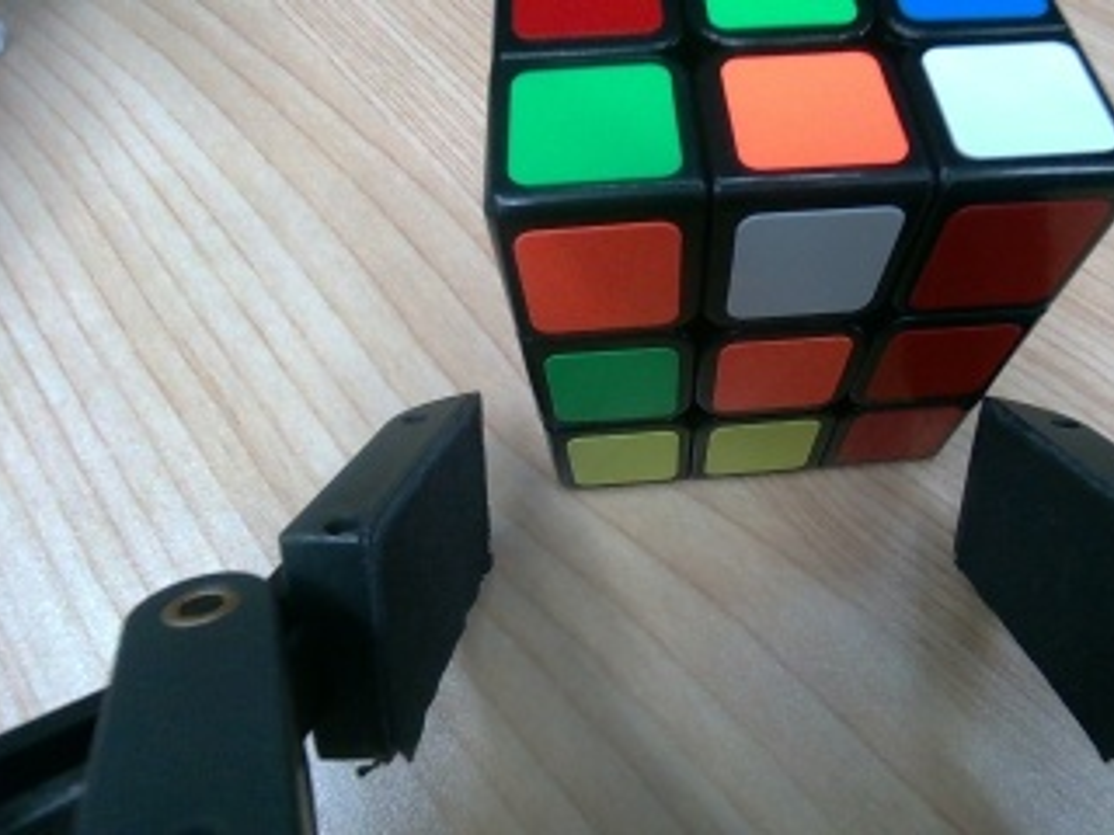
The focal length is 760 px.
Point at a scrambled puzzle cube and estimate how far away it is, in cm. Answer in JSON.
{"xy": [812, 182], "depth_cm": 5.6}
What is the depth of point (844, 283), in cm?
6.5
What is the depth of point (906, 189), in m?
0.056
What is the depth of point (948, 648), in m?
0.099
